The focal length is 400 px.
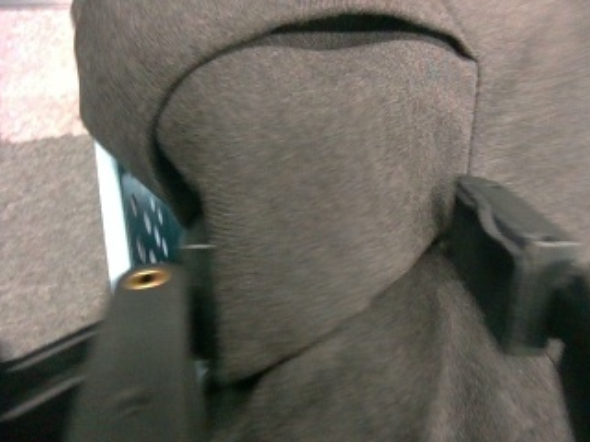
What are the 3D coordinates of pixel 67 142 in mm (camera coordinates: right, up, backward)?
(-470, 163, -873)

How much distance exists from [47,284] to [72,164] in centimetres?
24.7

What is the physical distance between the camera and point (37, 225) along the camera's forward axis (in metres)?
0.808

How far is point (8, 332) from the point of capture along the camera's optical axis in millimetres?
738

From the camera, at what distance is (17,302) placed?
756mm

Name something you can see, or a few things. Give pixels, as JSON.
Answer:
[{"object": "cloth", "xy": [318, 201]}, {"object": "perforated basket wall", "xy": [146, 225]}]

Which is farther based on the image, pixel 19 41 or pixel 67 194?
pixel 19 41

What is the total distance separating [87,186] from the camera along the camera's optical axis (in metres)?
0.846

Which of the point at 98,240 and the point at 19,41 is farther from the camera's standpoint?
the point at 19,41

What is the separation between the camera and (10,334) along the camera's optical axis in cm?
73.7

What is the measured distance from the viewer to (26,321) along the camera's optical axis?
2.454ft

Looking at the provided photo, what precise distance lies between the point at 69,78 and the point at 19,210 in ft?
1.047

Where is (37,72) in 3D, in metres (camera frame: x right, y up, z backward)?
(-0.559, 0.325, -0.922)

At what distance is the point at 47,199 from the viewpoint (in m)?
0.827

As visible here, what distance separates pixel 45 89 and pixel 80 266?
41.0 centimetres

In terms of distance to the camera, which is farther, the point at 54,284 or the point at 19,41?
the point at 19,41

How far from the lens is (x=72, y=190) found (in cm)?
84.1

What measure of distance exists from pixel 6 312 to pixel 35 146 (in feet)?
1.097
